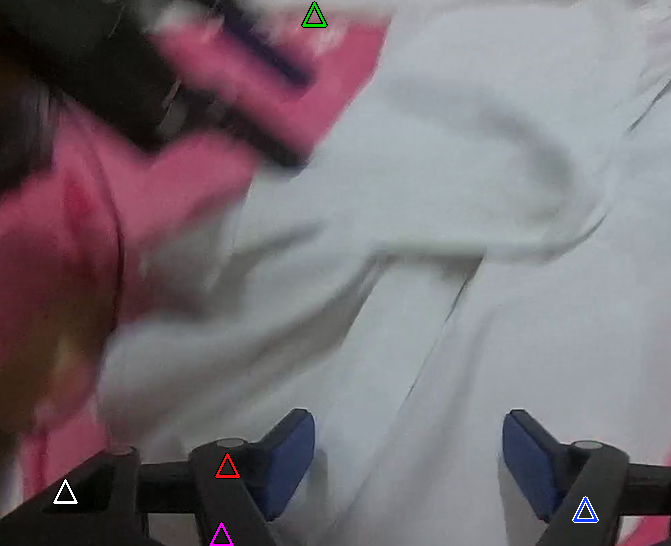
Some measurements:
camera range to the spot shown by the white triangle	76 mm
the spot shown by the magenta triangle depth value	65 mm
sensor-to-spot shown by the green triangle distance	450 mm
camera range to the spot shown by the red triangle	89 mm
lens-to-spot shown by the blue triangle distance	64 mm
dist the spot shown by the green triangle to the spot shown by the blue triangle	487 mm
